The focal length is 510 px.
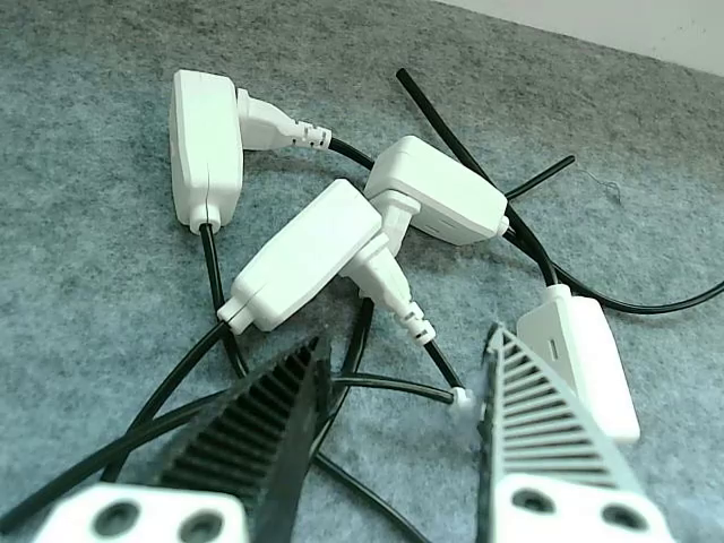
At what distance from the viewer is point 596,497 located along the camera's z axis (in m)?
0.08

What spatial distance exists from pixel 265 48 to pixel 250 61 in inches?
0.64

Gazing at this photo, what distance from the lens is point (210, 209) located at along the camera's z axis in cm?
18.7

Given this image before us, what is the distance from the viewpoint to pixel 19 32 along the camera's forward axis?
0.24m

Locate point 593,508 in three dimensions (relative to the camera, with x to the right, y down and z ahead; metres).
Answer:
(0.035, 0.035, 0.077)

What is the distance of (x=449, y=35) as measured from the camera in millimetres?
341

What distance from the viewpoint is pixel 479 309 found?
0.22m

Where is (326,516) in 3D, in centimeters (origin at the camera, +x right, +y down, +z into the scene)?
(-1.1, 7.5, 15.9)

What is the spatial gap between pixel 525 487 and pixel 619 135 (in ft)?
0.99

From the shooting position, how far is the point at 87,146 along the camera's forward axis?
217 millimetres

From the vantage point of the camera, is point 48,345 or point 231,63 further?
point 231,63

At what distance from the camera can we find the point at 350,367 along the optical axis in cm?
18.4

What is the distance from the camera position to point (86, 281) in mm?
183

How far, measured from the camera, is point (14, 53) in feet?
0.77

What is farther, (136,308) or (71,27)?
(71,27)

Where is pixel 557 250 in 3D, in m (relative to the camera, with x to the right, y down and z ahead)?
(0.095, -0.012, 0.250)

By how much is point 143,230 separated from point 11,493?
0.10m

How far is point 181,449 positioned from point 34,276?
0.419 ft

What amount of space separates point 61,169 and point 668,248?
0.952ft

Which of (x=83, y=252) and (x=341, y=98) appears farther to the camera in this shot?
(x=341, y=98)
